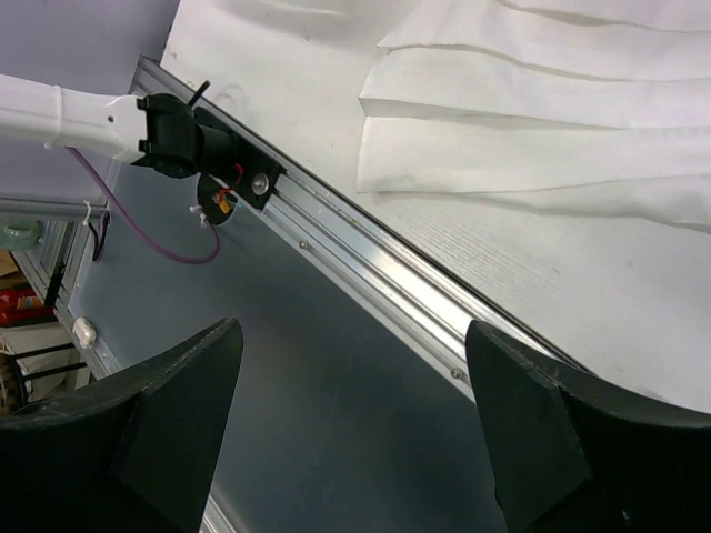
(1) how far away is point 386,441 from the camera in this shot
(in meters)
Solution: 0.496 meters
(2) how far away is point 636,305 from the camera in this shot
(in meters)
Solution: 0.358 meters
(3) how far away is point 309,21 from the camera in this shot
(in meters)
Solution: 0.540 meters
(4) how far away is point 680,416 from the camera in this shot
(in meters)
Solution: 0.063 meters
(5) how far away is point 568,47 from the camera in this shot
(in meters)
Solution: 0.378 meters
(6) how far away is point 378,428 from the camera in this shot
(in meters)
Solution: 0.501 meters
